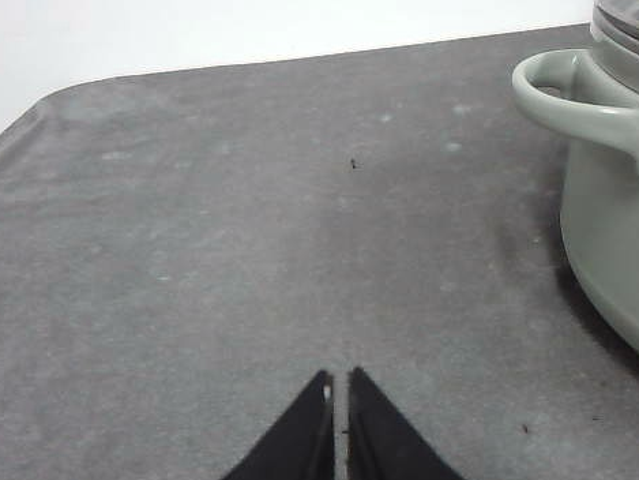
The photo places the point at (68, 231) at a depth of 44cm.
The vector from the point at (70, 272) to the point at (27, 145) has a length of 26cm.
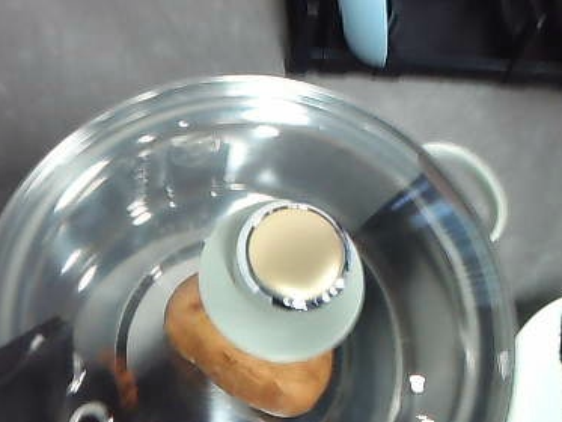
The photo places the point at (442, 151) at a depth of 39cm.
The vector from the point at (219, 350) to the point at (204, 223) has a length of 9cm.
